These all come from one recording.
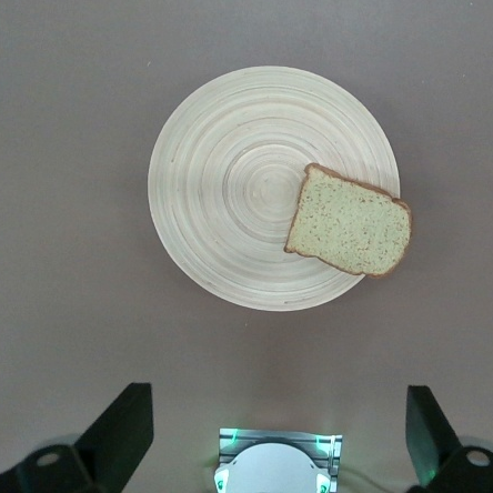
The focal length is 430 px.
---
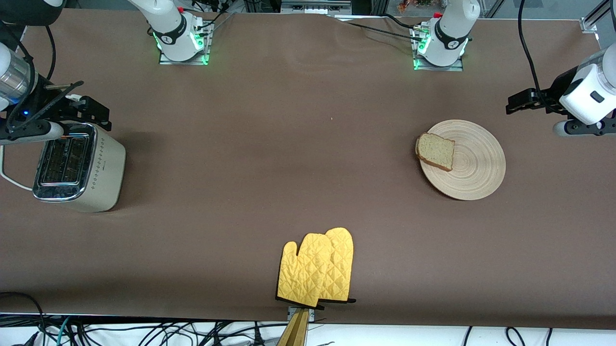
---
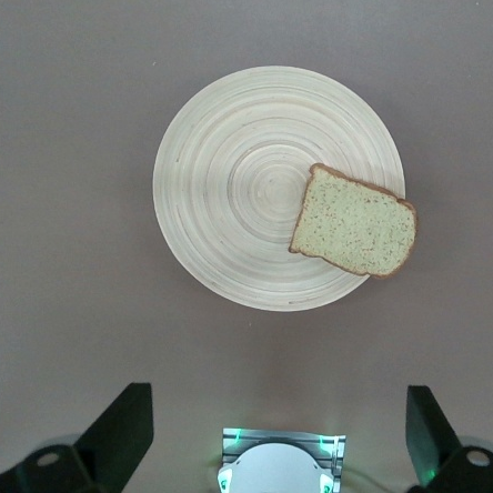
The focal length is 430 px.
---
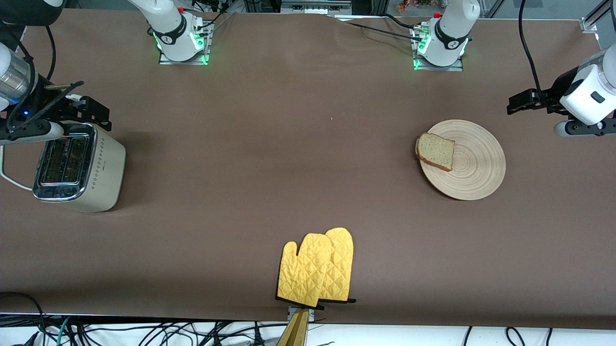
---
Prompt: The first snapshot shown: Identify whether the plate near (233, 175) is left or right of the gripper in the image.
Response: Left

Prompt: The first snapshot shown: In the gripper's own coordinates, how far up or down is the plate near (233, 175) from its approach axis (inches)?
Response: Up 4 in

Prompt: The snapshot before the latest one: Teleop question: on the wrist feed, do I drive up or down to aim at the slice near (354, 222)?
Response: Up

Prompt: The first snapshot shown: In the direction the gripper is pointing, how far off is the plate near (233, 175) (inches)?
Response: 15 in

